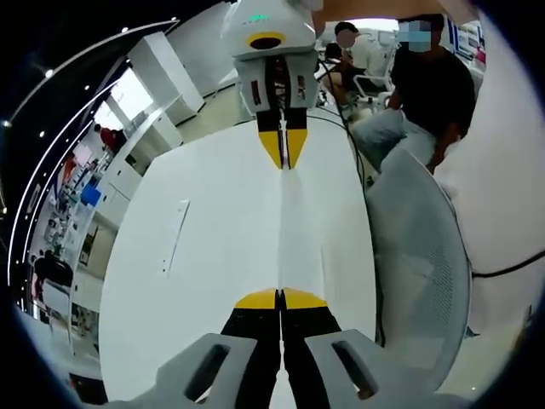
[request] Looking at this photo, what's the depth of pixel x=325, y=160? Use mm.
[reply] The estimated depth of pixel x=325, y=160 from the camera is 517 mm.
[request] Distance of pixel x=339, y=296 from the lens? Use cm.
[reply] In this image, the depth of pixel x=339, y=296 is roughly 31.4 cm.
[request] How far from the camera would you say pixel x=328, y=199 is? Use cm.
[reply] From where the picture was taken, pixel x=328, y=199 is about 44.4 cm away.
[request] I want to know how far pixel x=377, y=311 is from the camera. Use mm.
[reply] The range from the camera to pixel x=377, y=311 is 280 mm.
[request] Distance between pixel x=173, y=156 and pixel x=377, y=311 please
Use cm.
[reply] The vector from pixel x=173, y=156 to pixel x=377, y=311 has a length of 114.2 cm.
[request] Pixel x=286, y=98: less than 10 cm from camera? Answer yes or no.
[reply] no
